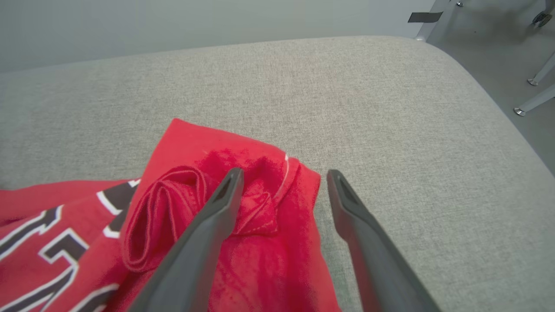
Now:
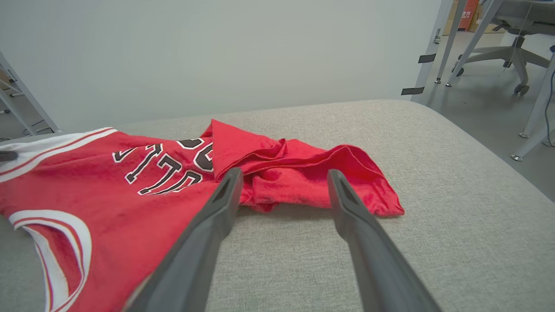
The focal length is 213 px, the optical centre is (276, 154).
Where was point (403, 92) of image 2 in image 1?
[411, 19]
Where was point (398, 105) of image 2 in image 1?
[408, 57]
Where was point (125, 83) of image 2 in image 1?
out of view
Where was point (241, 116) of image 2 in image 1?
[121, 75]
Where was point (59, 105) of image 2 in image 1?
out of view
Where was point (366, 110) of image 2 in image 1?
[351, 66]
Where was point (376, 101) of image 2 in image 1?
[371, 43]
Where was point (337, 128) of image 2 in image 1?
[289, 117]
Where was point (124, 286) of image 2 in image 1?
out of view
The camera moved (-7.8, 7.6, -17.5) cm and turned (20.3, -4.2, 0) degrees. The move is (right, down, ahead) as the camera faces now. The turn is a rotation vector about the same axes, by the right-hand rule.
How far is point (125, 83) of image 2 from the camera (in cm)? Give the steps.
Same point in image 1: out of view, so can't triangulate
Depth ≈ 61.0 cm
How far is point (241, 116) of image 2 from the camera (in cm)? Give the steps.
Same point in image 1: (121, 75)
Lens distortion: small
With the camera's turn undone = (121, 75) rotated by (-20.3, 4.2, 0) degrees = (152, 156)
Shift in x = 152 − 241 = -89 px
Pixels from centre = 152 − 276 = -124 px
Depth = (focal length × move right − pixels from centre × move ahead) / shift = (213 × (-7.8) − (-124) × (-17.5)) / (-89) = (-1661.4 − 2170) / (-89) = -3831.4 / (-89) = 43.0 cm
